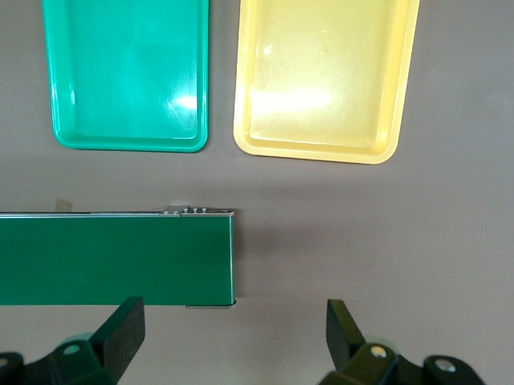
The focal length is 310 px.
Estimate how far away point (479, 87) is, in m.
0.507
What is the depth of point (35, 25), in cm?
49.7
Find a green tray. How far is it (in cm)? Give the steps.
Pixel: (129, 76)
Edges: (48, 76), (208, 76)
Size in the image = 208 - 48 = 160 px
Real size ≈ 25.4 cm
Distance from the camera = focal length · real size / size in the image = 310 · 25.4 / 160 = 49.2 cm
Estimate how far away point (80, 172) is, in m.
0.537
